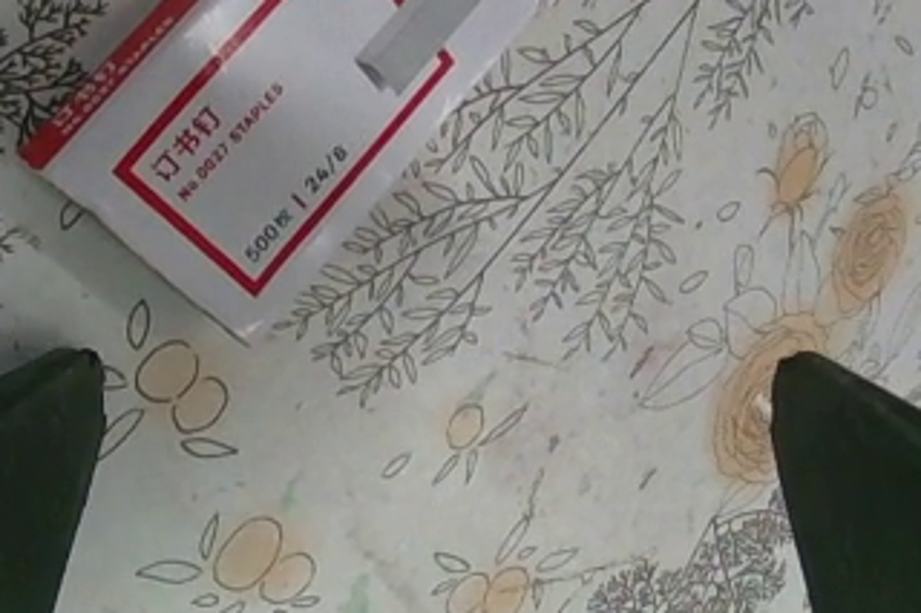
> hmm, the red-printed box seen at (280, 90)... left of my hand or right?
left
> Along the approach direction, how far is the red-printed box seen at (280, 90) past the fingertips, in inches? Leave out the unit.
1
